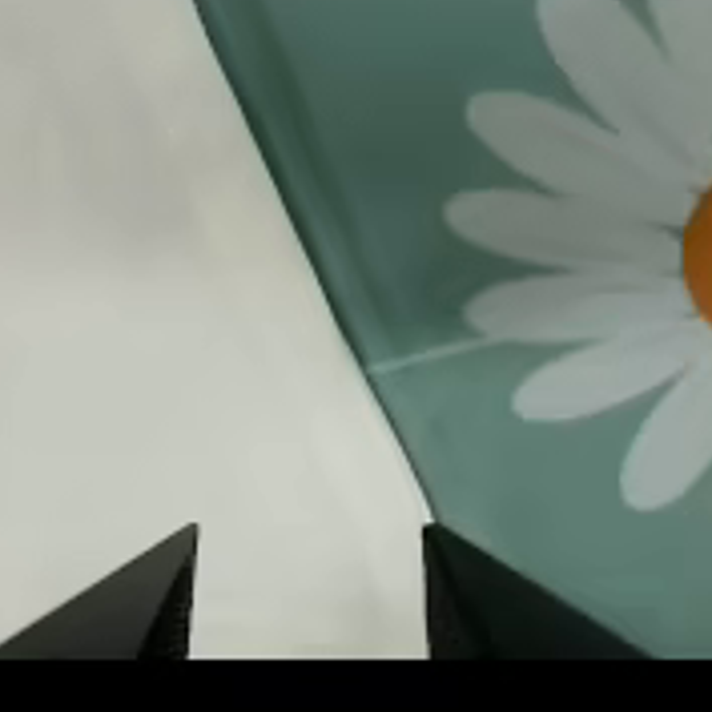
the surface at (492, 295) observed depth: 7.3 in
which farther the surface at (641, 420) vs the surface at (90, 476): The surface at (90, 476)
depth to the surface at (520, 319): 7.3 in
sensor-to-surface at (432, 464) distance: 8.6 in
